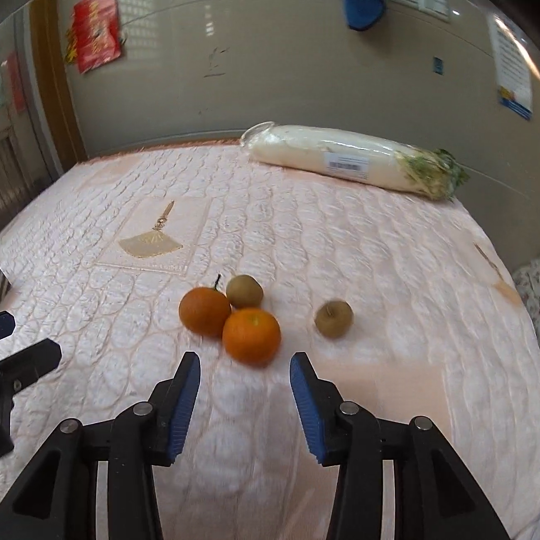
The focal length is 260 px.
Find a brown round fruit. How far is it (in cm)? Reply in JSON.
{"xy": [334, 317], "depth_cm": 14.8}
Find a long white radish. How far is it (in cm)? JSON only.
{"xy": [378, 162], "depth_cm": 25.8}
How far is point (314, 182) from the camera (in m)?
0.30
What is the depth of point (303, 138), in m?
0.28
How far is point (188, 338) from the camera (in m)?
0.17
